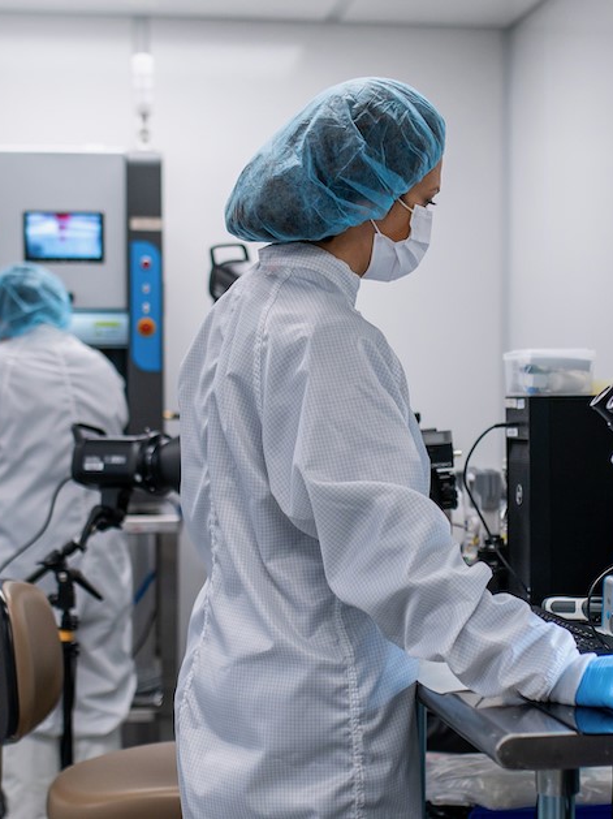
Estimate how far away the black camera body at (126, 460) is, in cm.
247.3
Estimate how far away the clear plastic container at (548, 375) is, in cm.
234.4
